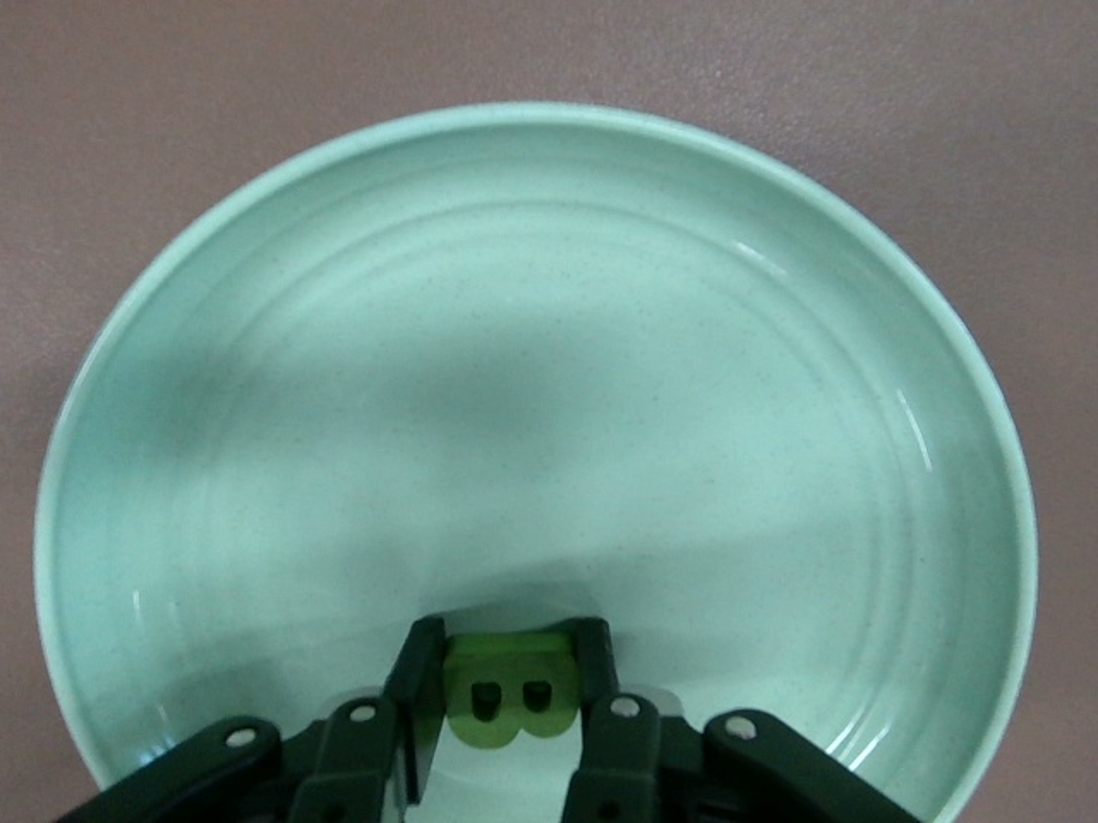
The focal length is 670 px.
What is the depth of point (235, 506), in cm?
14.8
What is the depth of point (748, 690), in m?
0.157
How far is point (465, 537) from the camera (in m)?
0.151
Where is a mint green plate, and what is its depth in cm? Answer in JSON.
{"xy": [493, 367], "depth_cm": 14.1}
